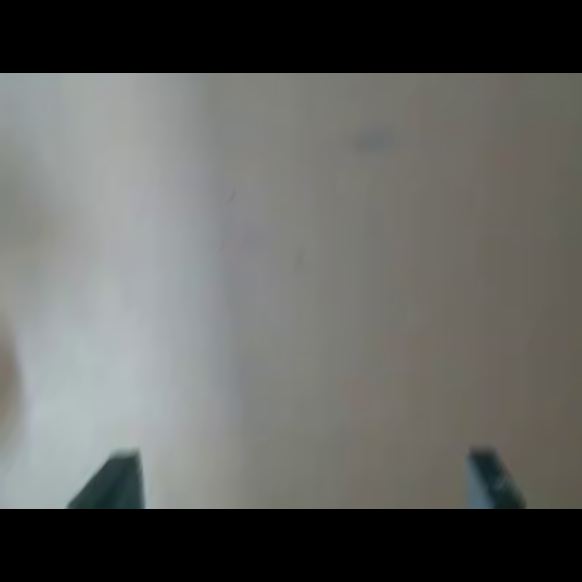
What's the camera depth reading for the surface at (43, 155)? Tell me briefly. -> 61.4 cm from the camera.
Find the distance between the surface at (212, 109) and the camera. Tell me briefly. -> Maybe 57.9 cm.
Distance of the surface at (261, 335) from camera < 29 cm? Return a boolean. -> false
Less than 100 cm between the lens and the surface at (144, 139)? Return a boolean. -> true
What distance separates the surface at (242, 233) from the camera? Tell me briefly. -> I'd say 60.2 cm.
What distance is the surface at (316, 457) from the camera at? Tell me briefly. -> The surface at (316, 457) sits about 64.4 cm away.
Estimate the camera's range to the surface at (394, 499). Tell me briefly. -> I'd say 64.2 cm.
